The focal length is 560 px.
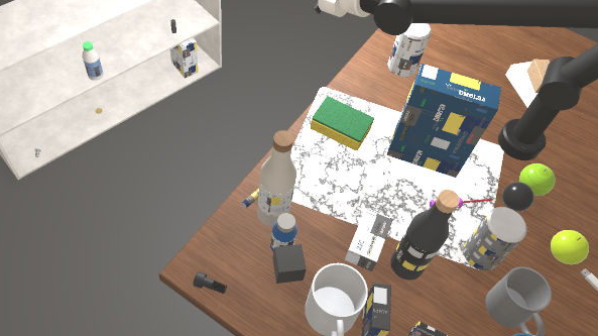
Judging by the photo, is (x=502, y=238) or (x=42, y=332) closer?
(x=502, y=238)

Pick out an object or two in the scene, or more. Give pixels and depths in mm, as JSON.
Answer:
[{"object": "can", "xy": [408, 49], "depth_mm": 1194}, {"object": "sponge", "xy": [342, 123], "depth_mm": 1126}, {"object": "box", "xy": [369, 239], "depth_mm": 981}]

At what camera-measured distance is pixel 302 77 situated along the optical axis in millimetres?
2259

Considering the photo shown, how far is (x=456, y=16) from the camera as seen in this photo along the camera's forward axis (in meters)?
0.945

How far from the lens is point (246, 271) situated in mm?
968

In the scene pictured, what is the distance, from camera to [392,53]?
123.9cm

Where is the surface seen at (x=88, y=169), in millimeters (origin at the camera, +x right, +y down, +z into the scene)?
(-732, 3, 1916)

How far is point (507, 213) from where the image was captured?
3.104 feet

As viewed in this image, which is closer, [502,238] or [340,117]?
[502,238]

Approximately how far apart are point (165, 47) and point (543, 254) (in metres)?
1.406

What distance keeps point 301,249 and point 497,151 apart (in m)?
0.496

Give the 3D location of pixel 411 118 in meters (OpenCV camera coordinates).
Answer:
(0.207, -0.091, 1.032)

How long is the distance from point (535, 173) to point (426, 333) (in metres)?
0.411

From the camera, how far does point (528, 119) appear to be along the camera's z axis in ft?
3.622

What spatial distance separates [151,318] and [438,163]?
100.6cm

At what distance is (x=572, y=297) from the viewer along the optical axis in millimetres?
1010

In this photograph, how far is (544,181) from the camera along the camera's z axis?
1078mm
